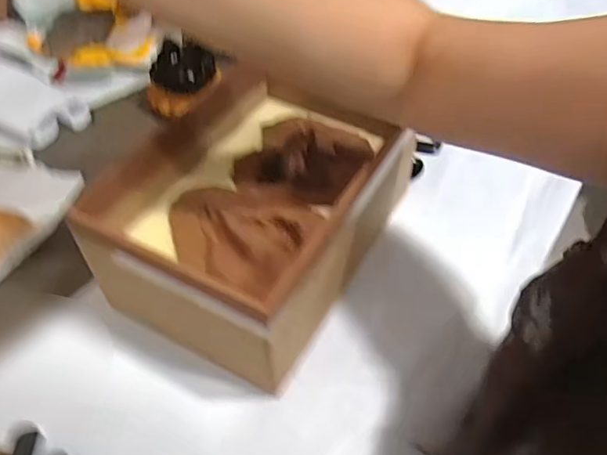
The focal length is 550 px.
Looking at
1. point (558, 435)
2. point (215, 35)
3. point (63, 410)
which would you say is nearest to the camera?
point (558, 435)

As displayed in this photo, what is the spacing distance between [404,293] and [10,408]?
34.0 cm

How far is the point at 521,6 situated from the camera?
0.87 m

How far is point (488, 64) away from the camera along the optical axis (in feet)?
1.05

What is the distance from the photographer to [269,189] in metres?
0.49

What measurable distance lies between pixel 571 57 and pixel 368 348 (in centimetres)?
26.8

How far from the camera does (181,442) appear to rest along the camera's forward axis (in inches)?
15.97

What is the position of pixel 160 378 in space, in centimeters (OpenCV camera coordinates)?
(-11.0, 11.8, 43.7)

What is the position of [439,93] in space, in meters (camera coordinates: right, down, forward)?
(0.088, -0.086, 0.345)

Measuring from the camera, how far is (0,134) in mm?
626

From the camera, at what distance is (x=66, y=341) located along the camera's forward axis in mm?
459

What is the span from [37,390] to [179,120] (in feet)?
0.78

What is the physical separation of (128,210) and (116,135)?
0.25 metres

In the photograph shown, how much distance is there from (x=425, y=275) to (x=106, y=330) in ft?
0.95

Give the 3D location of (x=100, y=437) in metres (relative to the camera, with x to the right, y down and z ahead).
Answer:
(-0.146, 0.152, 0.410)

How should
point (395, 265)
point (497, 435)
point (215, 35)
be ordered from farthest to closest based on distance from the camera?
point (395, 265)
point (215, 35)
point (497, 435)

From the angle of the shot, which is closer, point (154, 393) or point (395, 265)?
point (154, 393)

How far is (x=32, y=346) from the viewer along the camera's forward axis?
45.9 centimetres

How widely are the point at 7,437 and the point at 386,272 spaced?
33.6cm

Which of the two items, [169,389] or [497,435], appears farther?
[169,389]

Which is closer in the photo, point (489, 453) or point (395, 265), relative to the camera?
point (489, 453)

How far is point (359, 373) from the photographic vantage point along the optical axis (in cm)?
43.7

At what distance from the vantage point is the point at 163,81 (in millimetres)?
614
